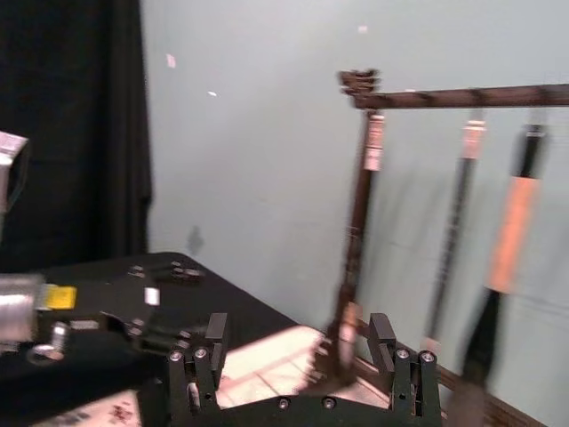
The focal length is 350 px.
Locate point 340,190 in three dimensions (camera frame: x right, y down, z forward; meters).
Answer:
(0.088, -0.035, 0.529)

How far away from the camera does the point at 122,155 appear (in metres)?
0.929

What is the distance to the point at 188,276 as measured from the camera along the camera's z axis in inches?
15.79

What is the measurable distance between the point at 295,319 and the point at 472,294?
0.991ft

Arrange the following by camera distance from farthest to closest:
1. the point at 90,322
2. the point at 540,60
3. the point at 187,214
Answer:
the point at 187,214, the point at 540,60, the point at 90,322

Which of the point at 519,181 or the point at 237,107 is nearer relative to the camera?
the point at 519,181

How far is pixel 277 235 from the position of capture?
0.637 metres

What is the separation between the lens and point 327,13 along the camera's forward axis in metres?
0.526

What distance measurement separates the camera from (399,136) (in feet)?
1.477

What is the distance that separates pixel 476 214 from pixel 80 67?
36.21 inches

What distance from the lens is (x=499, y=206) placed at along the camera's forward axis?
1.213 feet

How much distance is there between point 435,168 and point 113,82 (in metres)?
0.836

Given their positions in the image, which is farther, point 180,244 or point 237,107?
point 180,244

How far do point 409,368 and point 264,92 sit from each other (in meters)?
0.589

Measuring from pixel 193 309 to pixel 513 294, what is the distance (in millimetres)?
467

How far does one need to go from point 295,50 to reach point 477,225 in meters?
0.394

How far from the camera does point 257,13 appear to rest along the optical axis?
65.0 centimetres

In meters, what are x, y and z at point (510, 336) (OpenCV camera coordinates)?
(0.241, 0.130, 0.366)

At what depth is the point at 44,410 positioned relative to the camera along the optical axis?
14.13 inches

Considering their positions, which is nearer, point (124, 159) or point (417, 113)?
point (417, 113)

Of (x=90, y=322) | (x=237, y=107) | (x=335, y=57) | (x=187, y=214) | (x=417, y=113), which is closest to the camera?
(x=90, y=322)

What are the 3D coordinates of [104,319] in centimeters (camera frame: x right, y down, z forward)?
(-16.1, 9.6, 31.5)

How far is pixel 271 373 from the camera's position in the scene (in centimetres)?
45.3
